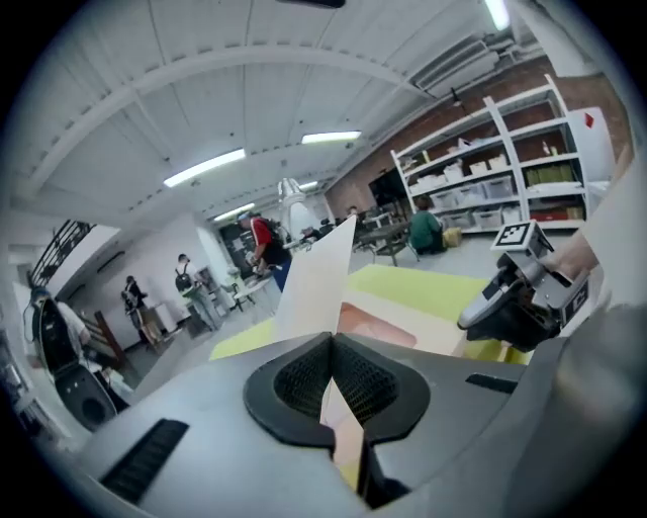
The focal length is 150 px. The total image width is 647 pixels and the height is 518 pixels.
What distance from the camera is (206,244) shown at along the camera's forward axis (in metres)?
3.62

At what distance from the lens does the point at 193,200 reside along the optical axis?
293.5cm

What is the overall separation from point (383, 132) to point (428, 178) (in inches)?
82.24

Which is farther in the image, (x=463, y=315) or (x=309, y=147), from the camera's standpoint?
(x=309, y=147)

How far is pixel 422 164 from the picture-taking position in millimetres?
2576

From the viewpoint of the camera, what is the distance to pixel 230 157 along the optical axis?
1757mm

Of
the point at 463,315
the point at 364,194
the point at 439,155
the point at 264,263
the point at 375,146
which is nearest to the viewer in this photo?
the point at 463,315

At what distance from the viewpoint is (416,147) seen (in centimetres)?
231.5

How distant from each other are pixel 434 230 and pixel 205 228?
19.122 feet

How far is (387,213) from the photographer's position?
4.12 metres

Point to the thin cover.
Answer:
(315,283)

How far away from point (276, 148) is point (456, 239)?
382.4 cm

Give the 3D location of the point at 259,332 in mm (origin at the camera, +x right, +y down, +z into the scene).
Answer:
(-261, 277, 516)

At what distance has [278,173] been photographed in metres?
3.93

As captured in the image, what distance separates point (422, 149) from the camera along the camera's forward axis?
2.51 metres

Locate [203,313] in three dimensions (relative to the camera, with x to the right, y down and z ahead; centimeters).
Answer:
(-278.6, 121.1, 275.1)

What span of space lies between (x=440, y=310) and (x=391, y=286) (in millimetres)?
192

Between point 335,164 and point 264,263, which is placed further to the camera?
point 335,164
